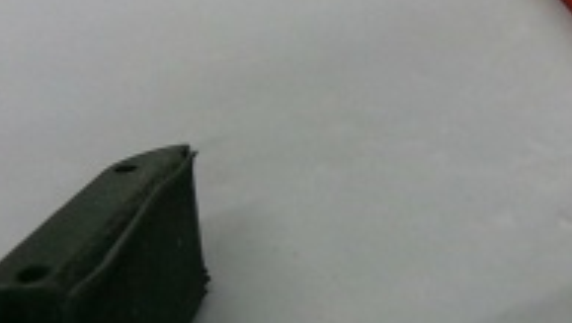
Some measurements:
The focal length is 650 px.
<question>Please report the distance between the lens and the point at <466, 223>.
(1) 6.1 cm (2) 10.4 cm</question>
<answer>2</answer>
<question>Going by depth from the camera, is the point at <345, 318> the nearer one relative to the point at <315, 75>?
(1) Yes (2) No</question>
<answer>1</answer>
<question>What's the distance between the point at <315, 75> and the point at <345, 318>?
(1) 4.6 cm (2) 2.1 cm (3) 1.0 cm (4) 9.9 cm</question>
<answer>1</answer>
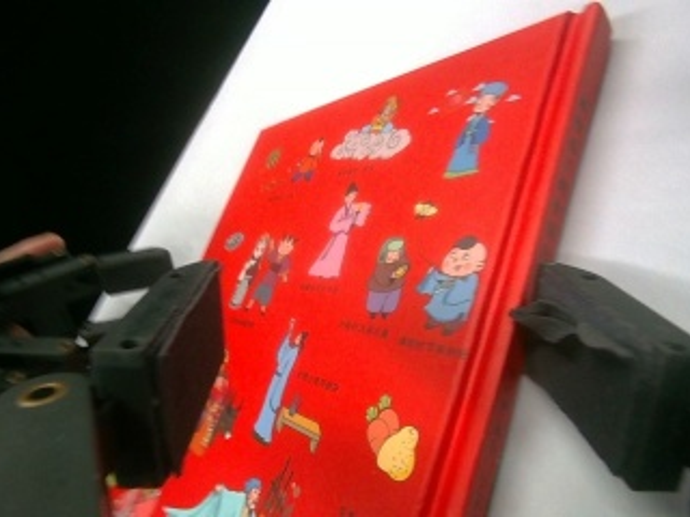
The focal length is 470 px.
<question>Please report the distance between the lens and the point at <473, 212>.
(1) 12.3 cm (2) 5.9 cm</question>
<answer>1</answer>
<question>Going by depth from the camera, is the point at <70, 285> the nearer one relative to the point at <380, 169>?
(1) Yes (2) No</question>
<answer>2</answer>
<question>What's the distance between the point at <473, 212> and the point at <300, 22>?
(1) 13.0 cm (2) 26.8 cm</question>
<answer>2</answer>
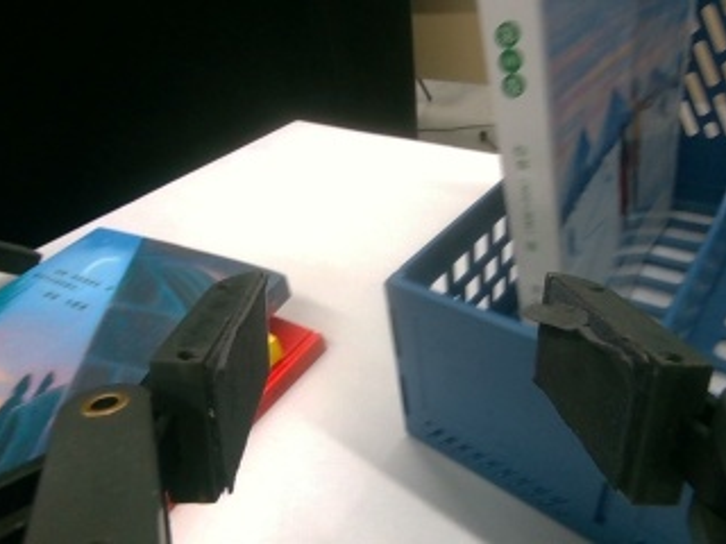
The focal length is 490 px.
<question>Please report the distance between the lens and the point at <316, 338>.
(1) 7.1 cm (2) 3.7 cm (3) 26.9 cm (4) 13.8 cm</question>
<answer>3</answer>
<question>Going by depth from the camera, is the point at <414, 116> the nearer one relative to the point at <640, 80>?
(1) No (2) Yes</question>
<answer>1</answer>
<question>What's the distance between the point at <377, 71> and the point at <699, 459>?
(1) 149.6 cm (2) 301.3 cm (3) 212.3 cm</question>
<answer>1</answer>
